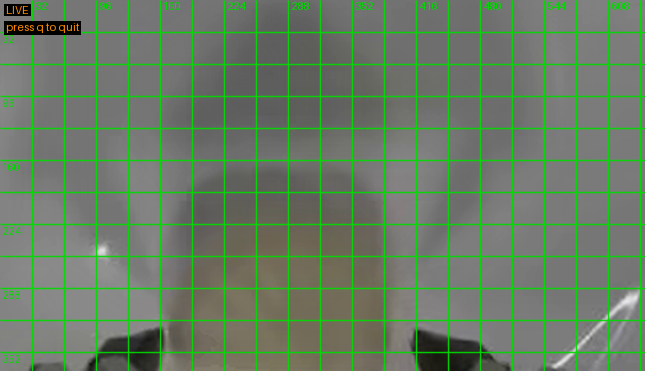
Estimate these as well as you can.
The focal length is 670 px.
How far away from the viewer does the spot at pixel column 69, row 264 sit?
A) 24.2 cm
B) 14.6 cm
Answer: A
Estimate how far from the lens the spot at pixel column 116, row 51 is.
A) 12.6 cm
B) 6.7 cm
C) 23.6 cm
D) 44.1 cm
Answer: C
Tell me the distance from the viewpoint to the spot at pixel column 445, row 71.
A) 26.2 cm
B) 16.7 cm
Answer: A
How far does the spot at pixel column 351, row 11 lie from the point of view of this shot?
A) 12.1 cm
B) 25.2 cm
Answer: B
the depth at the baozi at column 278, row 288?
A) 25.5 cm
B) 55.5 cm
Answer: A
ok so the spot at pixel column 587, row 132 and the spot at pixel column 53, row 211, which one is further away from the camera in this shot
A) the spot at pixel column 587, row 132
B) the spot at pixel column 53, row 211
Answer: A
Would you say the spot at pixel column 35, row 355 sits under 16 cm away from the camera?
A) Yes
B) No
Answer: B
